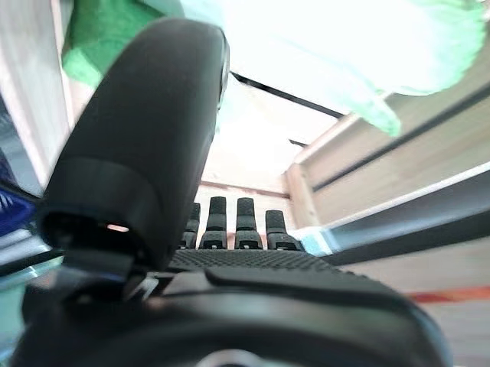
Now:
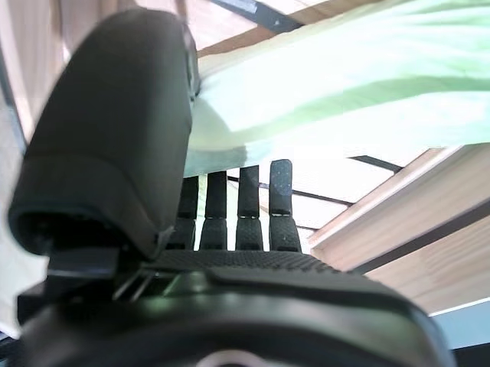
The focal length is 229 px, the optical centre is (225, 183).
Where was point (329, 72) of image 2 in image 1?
out of view
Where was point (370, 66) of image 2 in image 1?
out of view
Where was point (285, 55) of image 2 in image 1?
out of view
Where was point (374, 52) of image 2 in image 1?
out of view
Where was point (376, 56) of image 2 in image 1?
out of view
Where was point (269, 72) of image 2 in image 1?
out of view
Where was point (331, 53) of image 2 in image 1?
out of view
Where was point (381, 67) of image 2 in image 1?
out of view
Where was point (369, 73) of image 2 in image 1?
out of view
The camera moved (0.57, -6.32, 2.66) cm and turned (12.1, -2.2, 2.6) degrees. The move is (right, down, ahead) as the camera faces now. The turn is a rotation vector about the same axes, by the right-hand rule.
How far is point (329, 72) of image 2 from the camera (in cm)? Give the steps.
Match in image 1: out of view, so can't triangulate
Estimated depth ~ 12.6 cm
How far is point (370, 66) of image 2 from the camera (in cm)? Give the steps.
Match in image 1: out of view, so can't triangulate
Estimated depth ~ 12.4 cm
